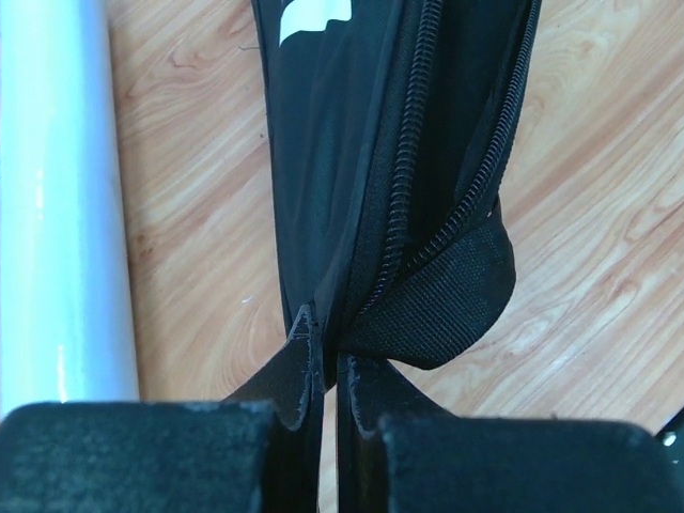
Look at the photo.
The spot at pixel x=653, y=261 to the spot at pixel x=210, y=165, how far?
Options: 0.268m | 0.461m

0.268m

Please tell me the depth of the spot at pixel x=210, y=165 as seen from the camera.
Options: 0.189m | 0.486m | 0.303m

0.303m

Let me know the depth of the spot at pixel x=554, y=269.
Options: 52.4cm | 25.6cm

25.6cm

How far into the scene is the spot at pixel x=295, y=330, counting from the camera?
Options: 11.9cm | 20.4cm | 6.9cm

11.9cm

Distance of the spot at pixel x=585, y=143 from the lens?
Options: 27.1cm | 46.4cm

27.1cm

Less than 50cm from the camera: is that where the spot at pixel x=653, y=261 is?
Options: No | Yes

Yes

